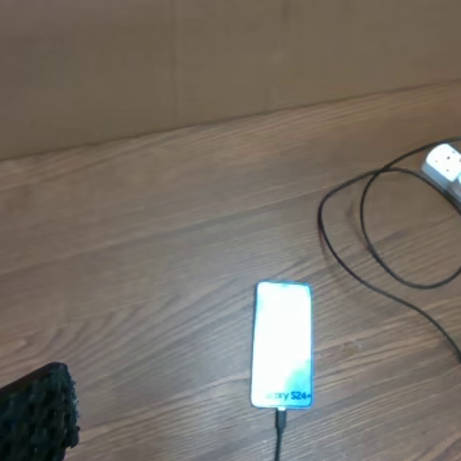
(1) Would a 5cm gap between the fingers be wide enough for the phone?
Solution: No
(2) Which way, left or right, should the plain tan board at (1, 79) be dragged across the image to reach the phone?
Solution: Right
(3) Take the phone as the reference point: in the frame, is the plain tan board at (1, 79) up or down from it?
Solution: Up
